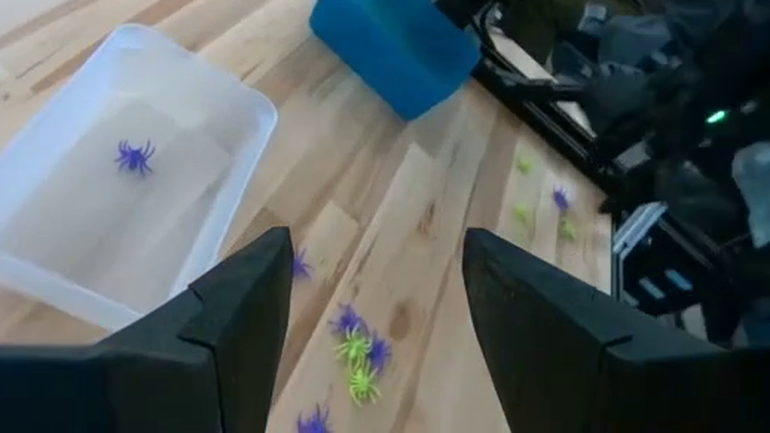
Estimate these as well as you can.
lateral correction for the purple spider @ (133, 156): left
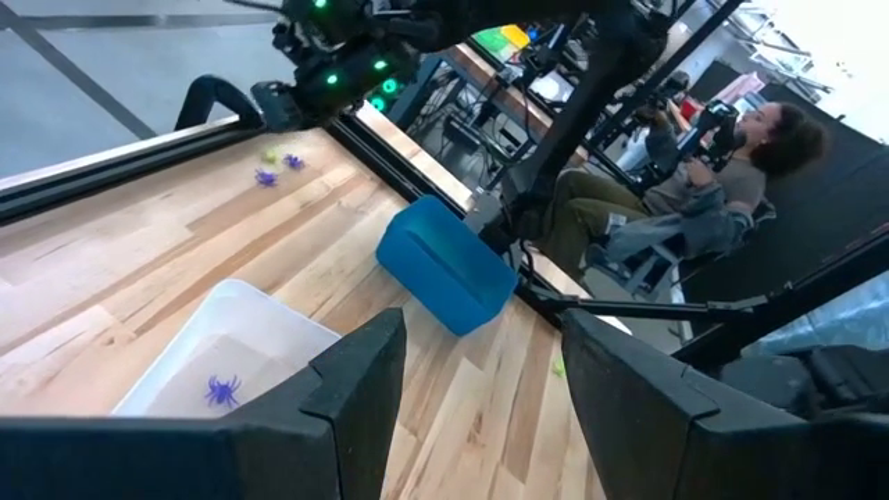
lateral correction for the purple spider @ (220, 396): left
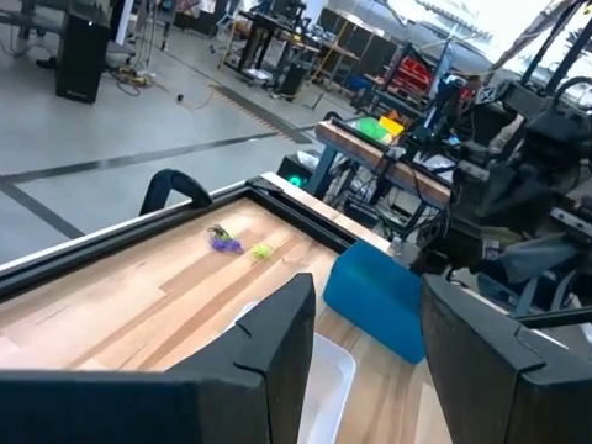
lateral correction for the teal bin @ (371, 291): right
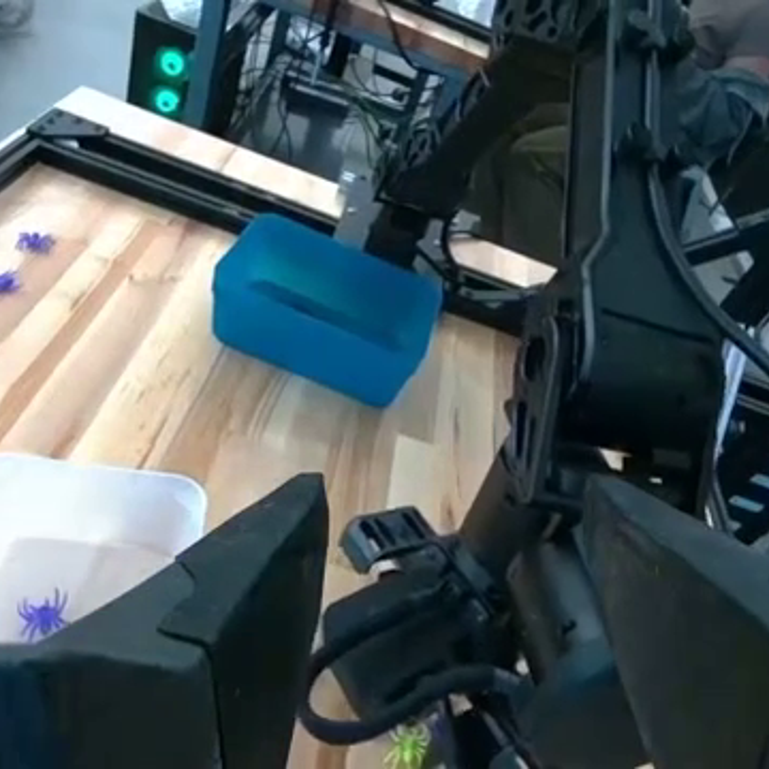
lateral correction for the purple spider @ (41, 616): left
